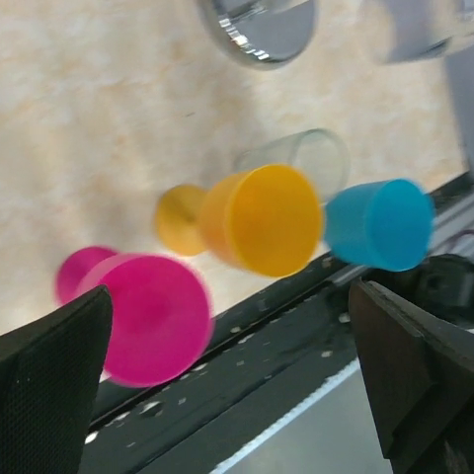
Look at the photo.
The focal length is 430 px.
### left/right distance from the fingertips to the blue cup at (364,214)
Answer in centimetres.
right: 10.5 centimetres

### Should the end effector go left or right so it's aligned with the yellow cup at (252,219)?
right

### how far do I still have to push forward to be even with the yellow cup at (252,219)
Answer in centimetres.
13.0 centimetres

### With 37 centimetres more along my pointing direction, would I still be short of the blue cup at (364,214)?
nope

